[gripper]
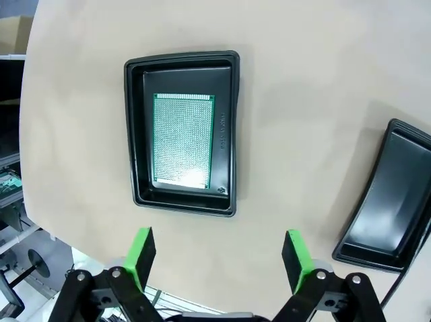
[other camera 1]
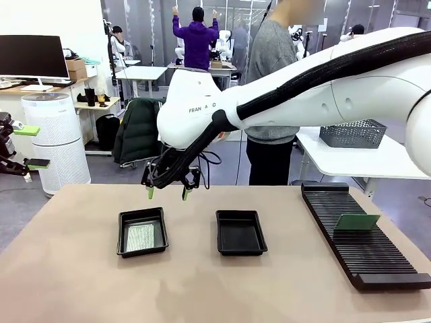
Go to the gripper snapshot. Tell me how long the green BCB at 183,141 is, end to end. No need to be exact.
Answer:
117 millimeters.
